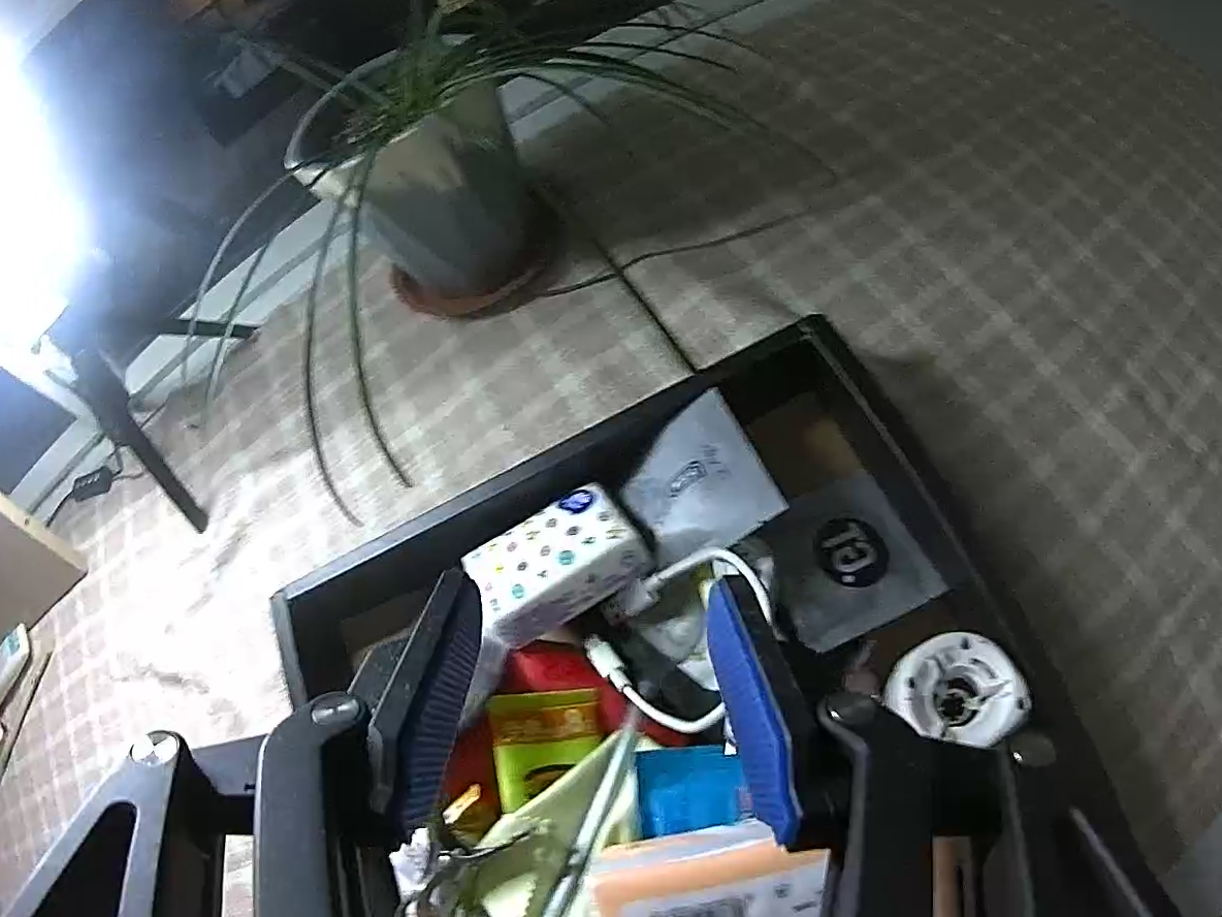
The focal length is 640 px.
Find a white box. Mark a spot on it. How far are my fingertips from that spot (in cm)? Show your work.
Where the fingertips would meet: at (598, 594), depth ~ 12.9 cm
White box: at (558, 563), depth ~ 26.9 cm
Ahead = object depth - fingertip depth = 26.9 - 12.9 = 14.0 cm
Right of the fingertips ~ -1.6 cm
Down from the fingertips ~ 2.6 cm
Distance = sqrt(ahead**2 + right**2 + down**2) = sqrt(14.0**2 + (-1.6)**2 + 2.6**2) = 14.3 cm
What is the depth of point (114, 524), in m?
0.450
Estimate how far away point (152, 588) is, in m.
0.403
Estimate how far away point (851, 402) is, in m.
0.287
